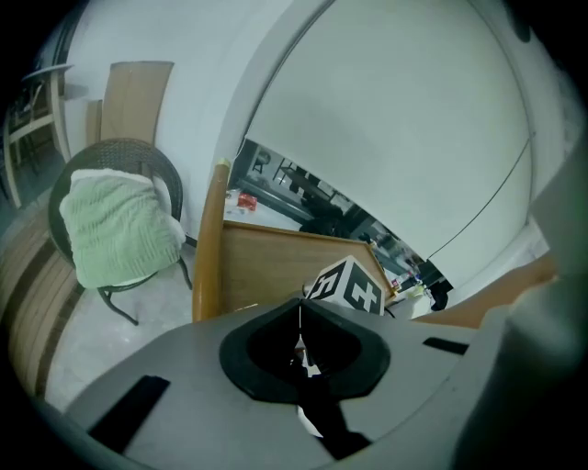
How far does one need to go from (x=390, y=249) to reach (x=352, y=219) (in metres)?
0.98

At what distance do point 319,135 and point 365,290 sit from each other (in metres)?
0.68

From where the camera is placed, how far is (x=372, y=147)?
0.57m

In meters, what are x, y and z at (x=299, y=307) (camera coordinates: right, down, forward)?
(0.003, 0.058, 0.099)

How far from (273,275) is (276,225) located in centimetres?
56.9

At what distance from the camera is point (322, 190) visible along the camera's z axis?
5.138ft

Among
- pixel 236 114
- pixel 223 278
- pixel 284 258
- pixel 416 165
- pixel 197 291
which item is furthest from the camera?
pixel 416 165

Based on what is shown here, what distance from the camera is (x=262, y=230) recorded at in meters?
0.36

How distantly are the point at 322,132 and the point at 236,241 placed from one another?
60.5cm

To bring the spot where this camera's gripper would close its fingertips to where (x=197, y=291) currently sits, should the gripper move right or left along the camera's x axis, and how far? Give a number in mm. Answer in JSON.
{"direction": "left", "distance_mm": 97}

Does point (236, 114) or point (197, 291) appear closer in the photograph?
point (197, 291)

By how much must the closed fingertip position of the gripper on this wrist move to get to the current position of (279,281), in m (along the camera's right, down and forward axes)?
(-0.046, 0.057, 0.194)

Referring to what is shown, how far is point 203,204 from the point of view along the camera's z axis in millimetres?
606

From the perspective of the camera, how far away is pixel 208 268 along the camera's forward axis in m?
0.12

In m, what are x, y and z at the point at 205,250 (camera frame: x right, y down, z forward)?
(-0.094, 0.018, 0.127)

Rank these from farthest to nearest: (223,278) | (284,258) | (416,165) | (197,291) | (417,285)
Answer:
(417,285)
(416,165)
(284,258)
(223,278)
(197,291)

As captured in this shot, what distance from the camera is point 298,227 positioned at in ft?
3.14

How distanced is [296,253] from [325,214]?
0.78 m

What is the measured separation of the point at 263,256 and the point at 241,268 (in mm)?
63

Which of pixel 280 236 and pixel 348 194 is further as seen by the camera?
pixel 348 194

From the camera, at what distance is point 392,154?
0.57 metres

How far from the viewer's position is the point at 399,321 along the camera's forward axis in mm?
60

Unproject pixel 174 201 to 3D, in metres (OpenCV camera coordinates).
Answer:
(-0.500, -0.129, 0.452)

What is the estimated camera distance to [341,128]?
1.755ft

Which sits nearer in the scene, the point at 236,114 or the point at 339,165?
the point at 236,114

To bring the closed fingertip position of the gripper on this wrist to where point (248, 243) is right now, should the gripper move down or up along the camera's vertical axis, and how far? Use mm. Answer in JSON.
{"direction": "up", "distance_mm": 28}

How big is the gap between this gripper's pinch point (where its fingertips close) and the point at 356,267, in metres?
0.06
